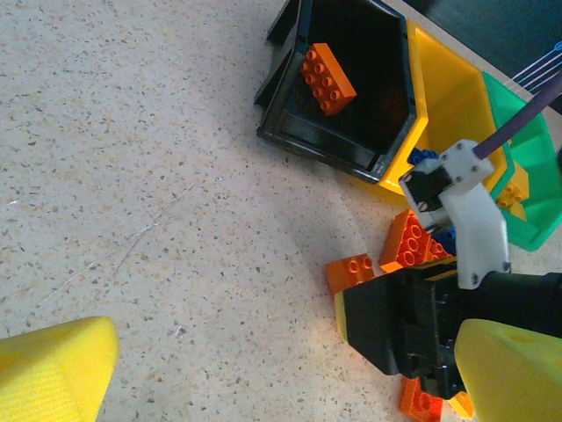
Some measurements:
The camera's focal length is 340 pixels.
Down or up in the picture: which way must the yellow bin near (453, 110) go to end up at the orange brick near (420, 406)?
down
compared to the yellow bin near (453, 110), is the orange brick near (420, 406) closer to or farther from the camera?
closer
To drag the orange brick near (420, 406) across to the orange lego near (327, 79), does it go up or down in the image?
up
